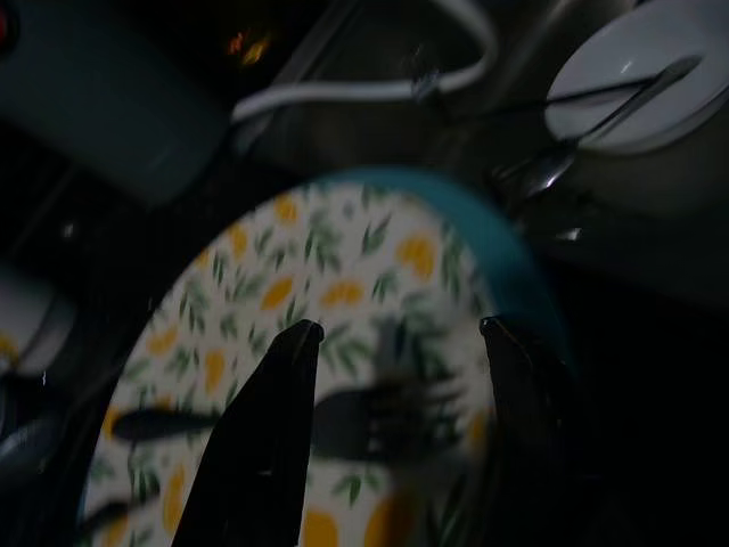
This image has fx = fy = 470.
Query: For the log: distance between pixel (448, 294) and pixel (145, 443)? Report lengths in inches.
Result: approx. 6 in
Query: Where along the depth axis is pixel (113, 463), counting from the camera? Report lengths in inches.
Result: approx. 8 in
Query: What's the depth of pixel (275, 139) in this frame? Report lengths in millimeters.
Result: approx. 394 mm
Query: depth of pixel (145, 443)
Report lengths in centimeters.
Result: approx. 20 cm
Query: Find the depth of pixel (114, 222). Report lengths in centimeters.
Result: approx. 43 cm
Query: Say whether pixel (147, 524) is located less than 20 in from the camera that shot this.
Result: yes
